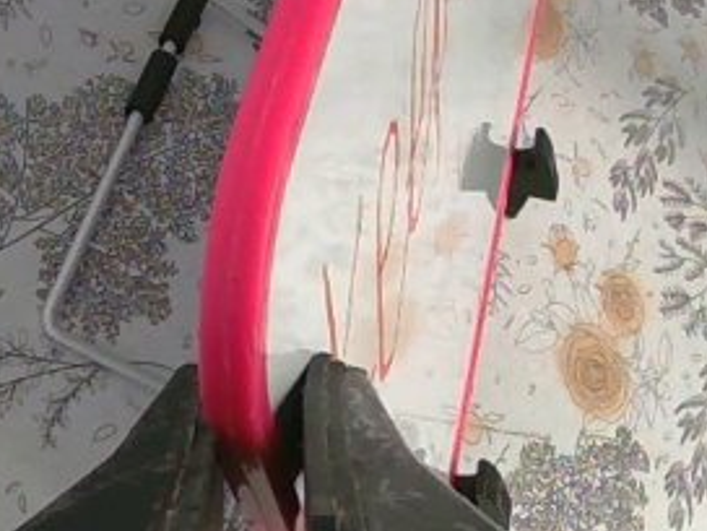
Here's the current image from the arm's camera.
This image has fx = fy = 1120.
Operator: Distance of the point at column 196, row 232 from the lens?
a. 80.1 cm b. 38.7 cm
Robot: b
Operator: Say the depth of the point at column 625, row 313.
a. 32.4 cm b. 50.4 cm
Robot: b
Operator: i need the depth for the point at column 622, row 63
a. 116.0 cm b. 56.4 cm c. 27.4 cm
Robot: b
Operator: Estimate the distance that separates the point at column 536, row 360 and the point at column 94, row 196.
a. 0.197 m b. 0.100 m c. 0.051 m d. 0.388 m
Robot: a
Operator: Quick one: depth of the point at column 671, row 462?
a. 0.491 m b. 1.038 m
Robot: a
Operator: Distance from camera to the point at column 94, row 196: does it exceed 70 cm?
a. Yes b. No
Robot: b
